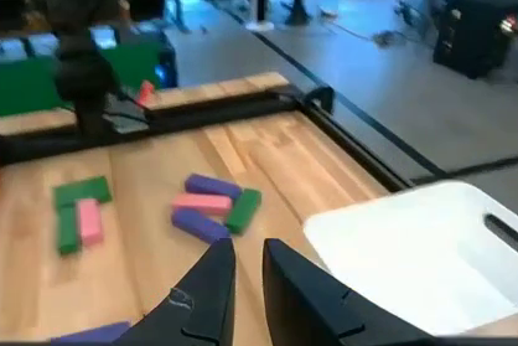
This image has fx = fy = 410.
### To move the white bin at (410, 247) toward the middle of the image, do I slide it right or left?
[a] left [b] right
a

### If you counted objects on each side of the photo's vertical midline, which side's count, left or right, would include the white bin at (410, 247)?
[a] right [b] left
a

